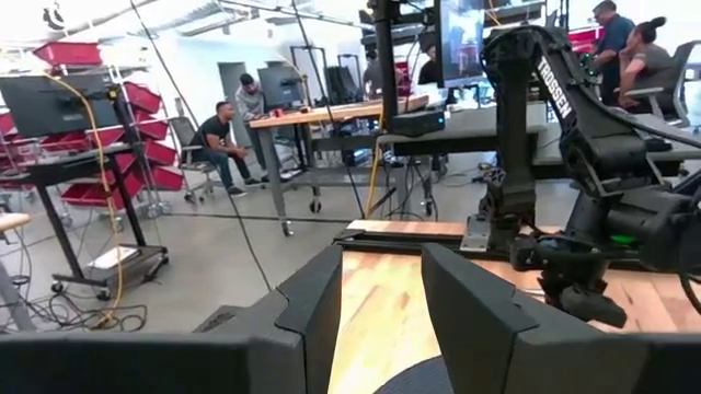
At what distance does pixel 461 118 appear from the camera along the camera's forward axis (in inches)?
48.36

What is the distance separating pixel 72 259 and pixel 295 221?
1713 millimetres

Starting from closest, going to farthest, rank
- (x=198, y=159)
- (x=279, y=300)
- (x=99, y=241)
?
(x=279, y=300), (x=99, y=241), (x=198, y=159)

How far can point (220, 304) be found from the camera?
7.130ft

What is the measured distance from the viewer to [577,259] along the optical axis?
41.0 centimetres

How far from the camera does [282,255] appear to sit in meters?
2.724

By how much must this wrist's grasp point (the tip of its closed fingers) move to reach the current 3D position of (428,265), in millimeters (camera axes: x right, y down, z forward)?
(11, -1, -10)

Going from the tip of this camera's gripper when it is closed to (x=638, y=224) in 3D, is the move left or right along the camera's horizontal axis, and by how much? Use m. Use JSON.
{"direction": "right", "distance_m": 0.279}

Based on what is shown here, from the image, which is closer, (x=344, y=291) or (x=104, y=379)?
(x=104, y=379)

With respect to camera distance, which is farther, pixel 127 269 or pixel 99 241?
pixel 99 241

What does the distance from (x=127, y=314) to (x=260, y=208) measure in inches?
72.48

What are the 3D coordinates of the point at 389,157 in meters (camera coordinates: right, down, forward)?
(0.124, -0.149, 1.220)

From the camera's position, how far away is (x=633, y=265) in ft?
2.139

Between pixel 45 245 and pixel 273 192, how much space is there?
226.9 centimetres

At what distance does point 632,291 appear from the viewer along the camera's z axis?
594 millimetres

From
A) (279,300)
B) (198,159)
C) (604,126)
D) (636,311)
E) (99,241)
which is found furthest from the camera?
(198,159)

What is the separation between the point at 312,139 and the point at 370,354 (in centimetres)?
298.8

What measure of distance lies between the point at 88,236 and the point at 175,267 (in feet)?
4.066

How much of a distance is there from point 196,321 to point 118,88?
5.726 ft

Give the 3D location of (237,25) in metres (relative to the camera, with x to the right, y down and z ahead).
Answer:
(-1.798, -2.707, 5.453)

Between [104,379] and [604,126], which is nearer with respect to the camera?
[104,379]

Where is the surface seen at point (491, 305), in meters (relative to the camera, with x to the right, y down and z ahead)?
(0.026, 0.020, 0.067)

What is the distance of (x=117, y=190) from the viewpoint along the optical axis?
10.118ft

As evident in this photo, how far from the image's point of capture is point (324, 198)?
12.912ft

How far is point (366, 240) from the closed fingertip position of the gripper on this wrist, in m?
0.806

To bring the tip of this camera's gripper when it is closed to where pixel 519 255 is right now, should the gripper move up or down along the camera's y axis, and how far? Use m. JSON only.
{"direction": "down", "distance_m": 0.049}

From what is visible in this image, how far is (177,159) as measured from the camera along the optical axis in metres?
4.043
